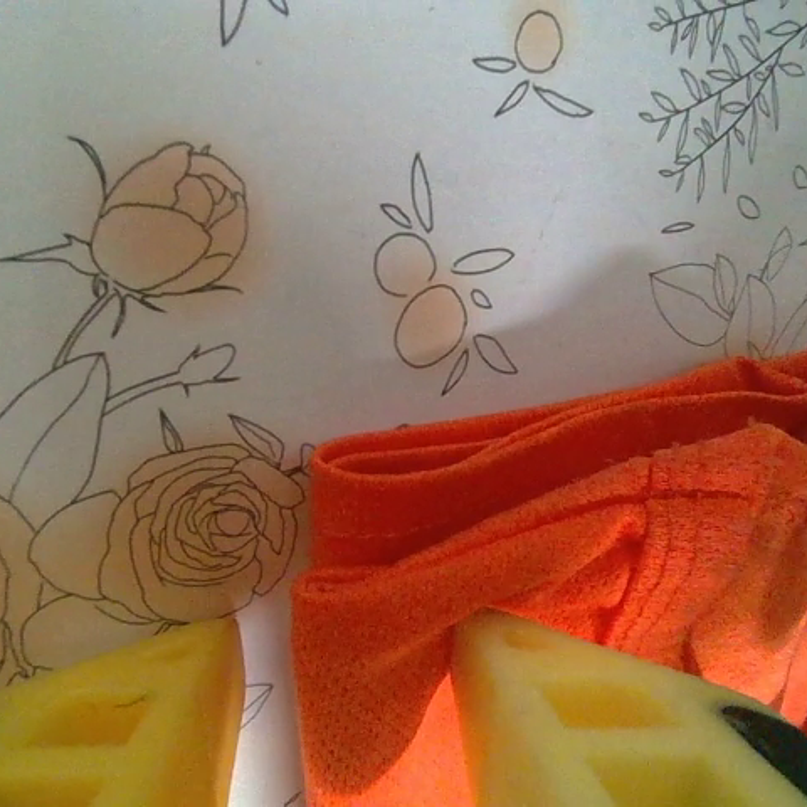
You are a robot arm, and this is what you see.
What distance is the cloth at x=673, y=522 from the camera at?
9 centimetres

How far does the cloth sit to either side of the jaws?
5 centimetres right

